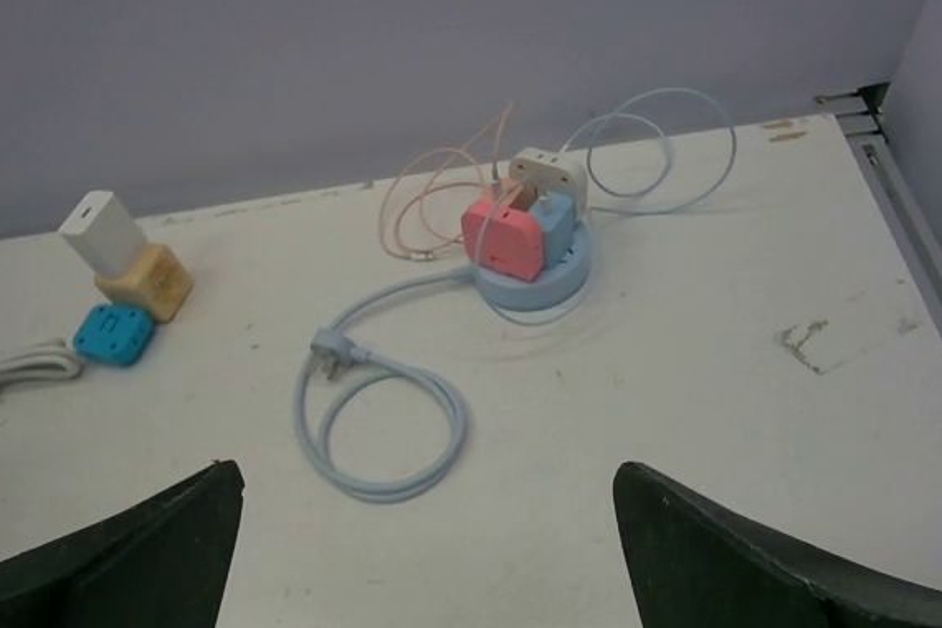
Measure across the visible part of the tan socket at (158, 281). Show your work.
Actual size ≈ 6.2 cm
Endpoints: (125, 303), (182, 267)
Size in pixels = √((182 - 125)² + (303 - 267)²) = 67 px
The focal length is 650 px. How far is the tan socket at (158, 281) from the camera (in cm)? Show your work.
Depth = focal length · actual size / size in pixels = 650 · 6.2 / 67 = 60.1 cm
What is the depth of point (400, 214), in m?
0.64
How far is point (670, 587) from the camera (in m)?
0.12
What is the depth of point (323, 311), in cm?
59.1
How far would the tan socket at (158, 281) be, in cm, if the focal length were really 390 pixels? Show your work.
Depth = focal length · actual size / size in pixels = 390 · 6.2 / 67 = 36.1 cm
